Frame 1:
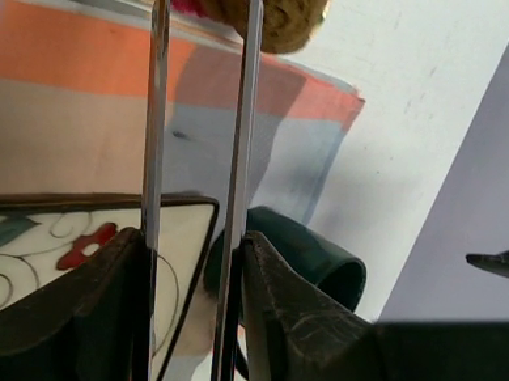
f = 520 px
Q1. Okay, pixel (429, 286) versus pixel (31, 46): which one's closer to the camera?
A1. Pixel (31, 46)

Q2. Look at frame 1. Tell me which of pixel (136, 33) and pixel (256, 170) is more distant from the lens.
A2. Pixel (256, 170)

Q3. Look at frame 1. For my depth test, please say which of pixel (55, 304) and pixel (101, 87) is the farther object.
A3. Pixel (101, 87)

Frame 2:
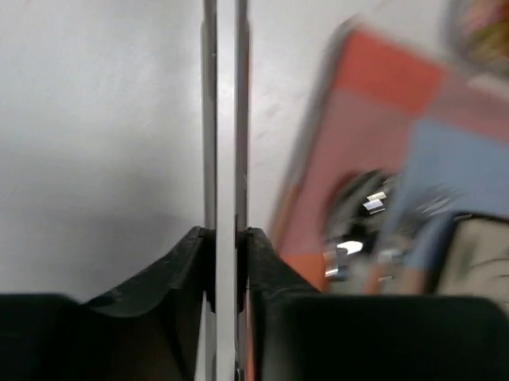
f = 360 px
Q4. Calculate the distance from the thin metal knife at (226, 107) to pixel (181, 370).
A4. Approximately 164 millimeters

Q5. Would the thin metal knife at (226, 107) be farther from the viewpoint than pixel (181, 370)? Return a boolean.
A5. True

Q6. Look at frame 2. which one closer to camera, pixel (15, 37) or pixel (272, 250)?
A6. Pixel (272, 250)

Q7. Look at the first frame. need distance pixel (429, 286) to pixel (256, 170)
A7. Approximately 473 millimeters

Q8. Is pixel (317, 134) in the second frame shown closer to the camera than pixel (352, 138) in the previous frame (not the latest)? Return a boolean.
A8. True

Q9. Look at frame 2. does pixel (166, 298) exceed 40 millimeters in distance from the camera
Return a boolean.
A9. True

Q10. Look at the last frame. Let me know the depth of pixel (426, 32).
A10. Approximately 248 millimeters

